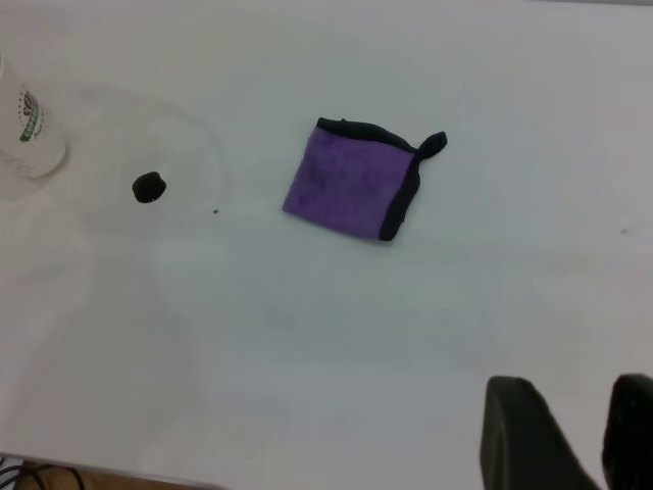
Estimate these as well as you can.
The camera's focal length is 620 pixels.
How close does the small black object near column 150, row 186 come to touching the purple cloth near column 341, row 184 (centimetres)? 12.0
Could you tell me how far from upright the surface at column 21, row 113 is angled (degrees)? 1
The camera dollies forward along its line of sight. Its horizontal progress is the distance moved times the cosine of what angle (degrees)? 58
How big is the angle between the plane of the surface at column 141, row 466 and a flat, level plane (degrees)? 0
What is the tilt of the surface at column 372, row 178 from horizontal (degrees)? 1
